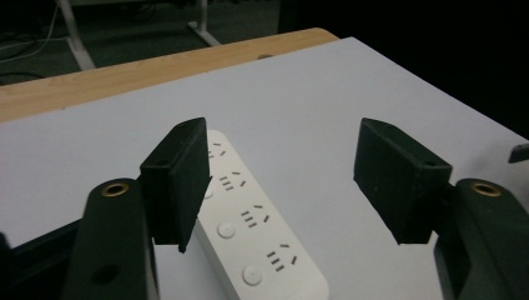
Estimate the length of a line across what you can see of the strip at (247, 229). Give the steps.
True size ≈ 7.0 cm
Edges: (208, 256), (276, 209)
Size in the image = √((276 − 208)² + (256 − 209)²) = 83 px
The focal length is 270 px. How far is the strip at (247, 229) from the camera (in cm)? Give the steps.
Distance from the camera = focal length × true size ÷ size in the image = 270 × 7.0 ÷ 83 = 22.8 cm
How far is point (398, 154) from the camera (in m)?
0.085
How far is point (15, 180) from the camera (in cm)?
25.3
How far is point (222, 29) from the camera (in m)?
2.048
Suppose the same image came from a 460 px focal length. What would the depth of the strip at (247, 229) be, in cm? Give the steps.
Distance from the camera = focal length × true size ÷ size in the image = 460 × 7.0 ÷ 83 = 38.8 cm
